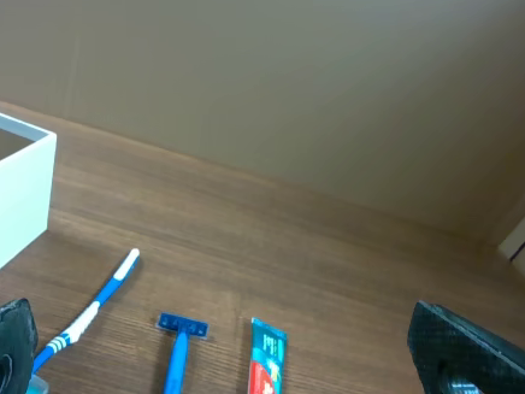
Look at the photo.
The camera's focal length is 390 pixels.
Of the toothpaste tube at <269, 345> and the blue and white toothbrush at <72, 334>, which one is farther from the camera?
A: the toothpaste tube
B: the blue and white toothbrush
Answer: A
